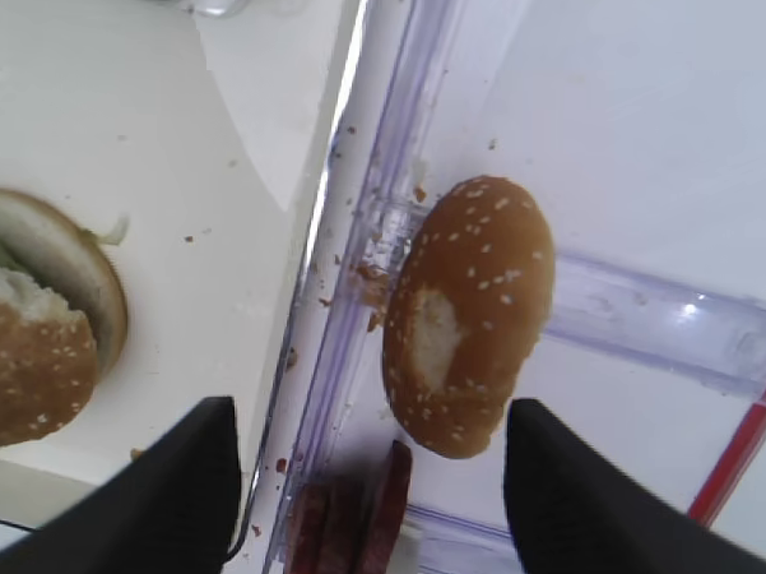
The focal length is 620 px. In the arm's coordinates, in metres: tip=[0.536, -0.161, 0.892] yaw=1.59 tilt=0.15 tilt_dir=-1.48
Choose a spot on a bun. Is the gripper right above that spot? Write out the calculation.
Bun: at (469, 306)
Going straight down, the gripper lands at: (405, 304)
Gap right in the image ≈ 0.018 m
Gap up in the image ≈ 0.009 m
Image right, in the arm's axes = (cos(yaw), sin(yaw)) = (cos(1.59), sin(1.59)) = (-0.019, 1.000)
Image up, in the arm's axes = (-sin(yaw), cos(yaw)) = (-1.000, -0.019)
Move = gap right × image right + gap up × image up = 0.018 × (-0.019, 1.000) + 0.009 × (-1.000, -0.019) = (-0.009, 0.018) m
Target = tip + move = (0.536, -0.161) + (-0.009, 0.018) = (0.527, -0.143) m
Length of the move = √((-0.009)² + 0.018²) = 0.02012 m
Lined up (within 0.02 m)? 0.02012 ≥ 0.02, so no
